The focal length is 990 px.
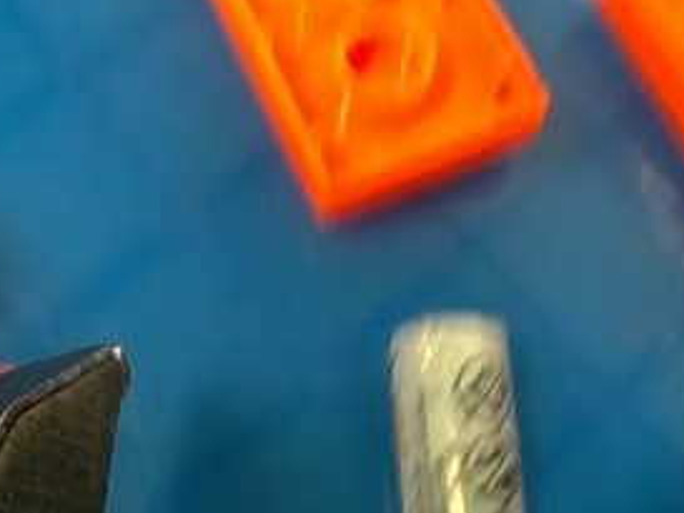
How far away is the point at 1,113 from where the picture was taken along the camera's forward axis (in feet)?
0.434

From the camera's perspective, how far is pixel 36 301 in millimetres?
122

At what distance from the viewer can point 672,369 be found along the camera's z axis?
128mm

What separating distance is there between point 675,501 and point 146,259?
73 millimetres

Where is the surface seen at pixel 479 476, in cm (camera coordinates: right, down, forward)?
(1.5, 2.5, 11.0)

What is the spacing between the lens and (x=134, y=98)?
135 millimetres

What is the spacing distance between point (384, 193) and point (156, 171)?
30mm

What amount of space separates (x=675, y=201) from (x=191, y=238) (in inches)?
2.60

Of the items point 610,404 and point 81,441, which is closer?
point 81,441

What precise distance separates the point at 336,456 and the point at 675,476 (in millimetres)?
42

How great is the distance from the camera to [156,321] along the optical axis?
12.4 centimetres

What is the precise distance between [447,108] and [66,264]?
5.3cm

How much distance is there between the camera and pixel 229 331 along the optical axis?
0.407 ft

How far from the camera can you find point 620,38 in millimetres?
145

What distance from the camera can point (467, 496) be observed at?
0.357 ft

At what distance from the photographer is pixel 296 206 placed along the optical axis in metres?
0.132

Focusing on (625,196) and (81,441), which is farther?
(625,196)

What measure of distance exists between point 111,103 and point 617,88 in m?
0.071

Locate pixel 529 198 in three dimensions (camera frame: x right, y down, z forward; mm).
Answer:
(25, -8, 136)

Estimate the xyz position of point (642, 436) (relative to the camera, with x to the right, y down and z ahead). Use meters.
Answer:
(0.038, 0.023, 0.125)
